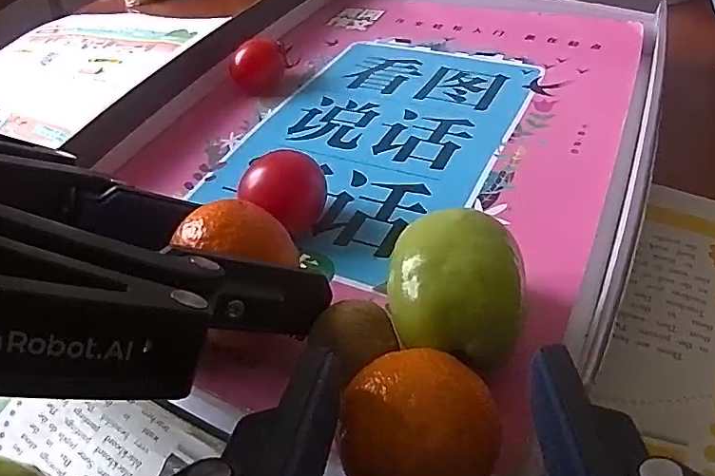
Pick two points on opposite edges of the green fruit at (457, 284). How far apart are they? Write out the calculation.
Real span ≈ 3.7 cm
Opposite edges: (390, 261), (523, 307)
Span in the image = sqrt((523 - 390)^2 + (307 - 261)^2) = 141 px
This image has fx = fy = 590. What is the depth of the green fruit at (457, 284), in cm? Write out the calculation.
Distance = focal length * real span / span in the image = 590 * 3.7 / 141 = 15.5 cm
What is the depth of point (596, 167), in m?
0.233
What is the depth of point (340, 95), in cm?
28.5
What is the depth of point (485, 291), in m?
0.142
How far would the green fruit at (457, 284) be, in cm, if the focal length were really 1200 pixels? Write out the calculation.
Distance = focal length * real span / span in the image = 1200 * 3.7 / 141 = 31.5 cm
